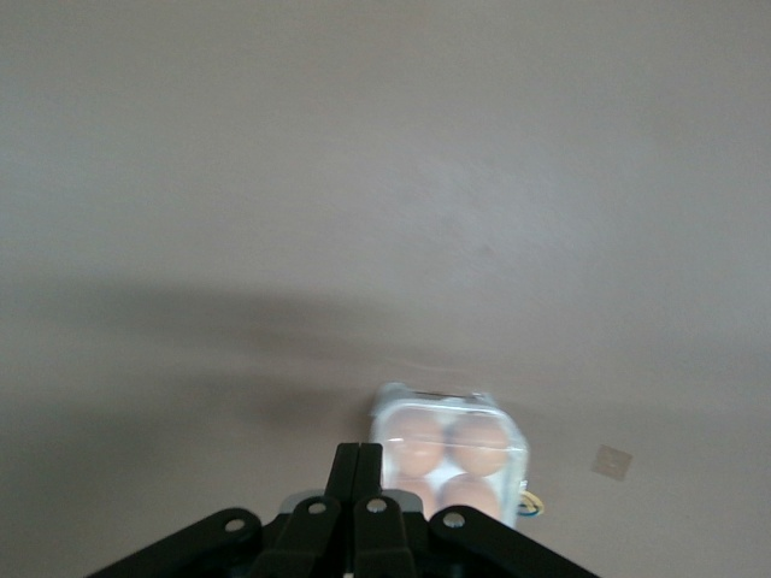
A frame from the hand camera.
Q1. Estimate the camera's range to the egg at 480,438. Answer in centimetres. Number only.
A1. 31.2

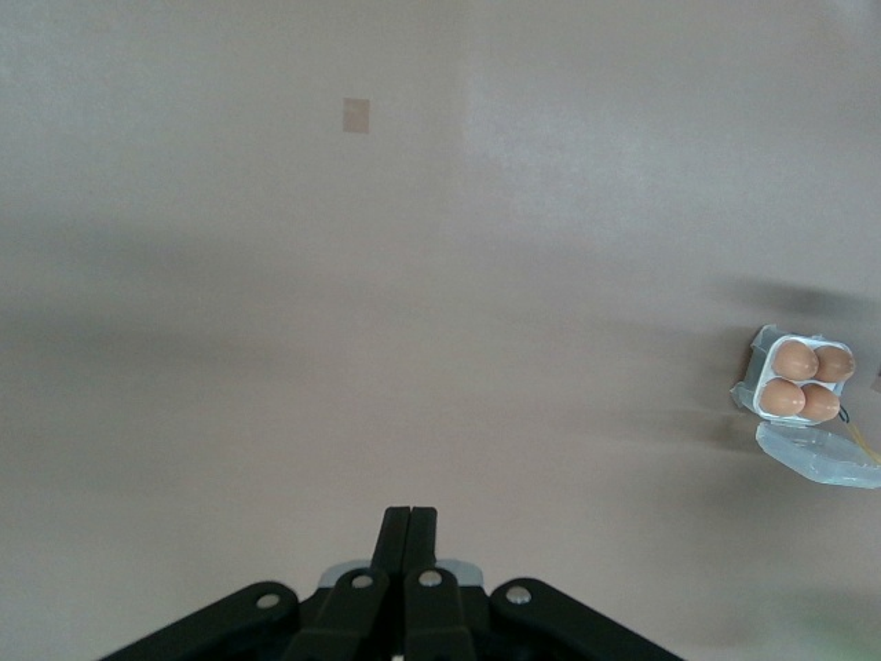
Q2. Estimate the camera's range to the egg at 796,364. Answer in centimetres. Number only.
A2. 57.2

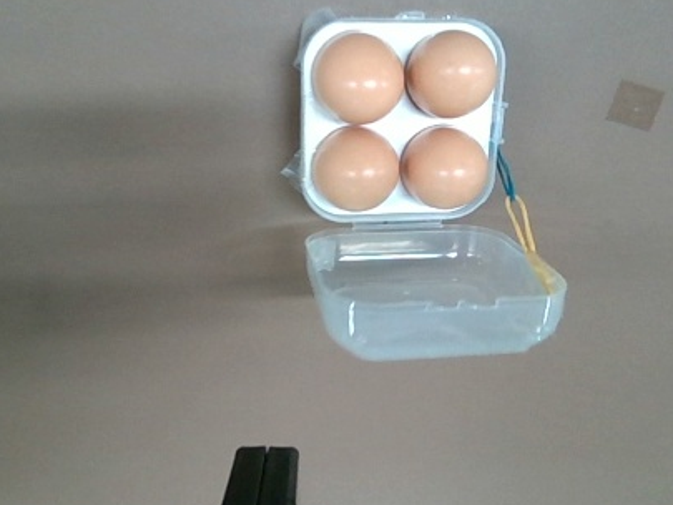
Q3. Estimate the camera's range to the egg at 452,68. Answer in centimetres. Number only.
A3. 29.8

